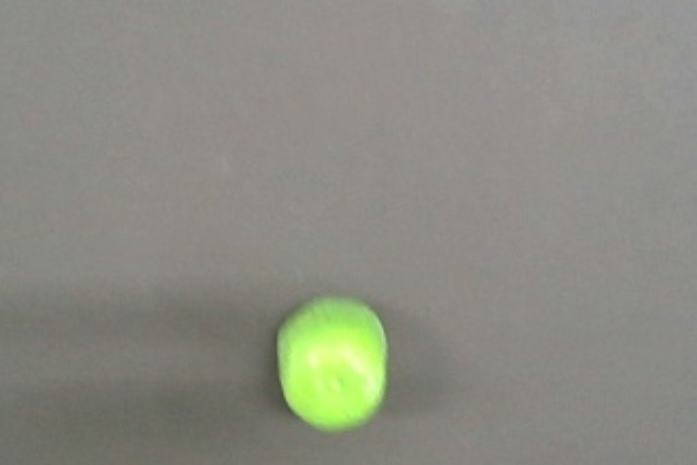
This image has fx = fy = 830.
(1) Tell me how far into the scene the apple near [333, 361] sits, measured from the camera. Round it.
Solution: 48 centimeters.
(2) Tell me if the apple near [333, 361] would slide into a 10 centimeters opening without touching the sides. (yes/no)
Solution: Yes.
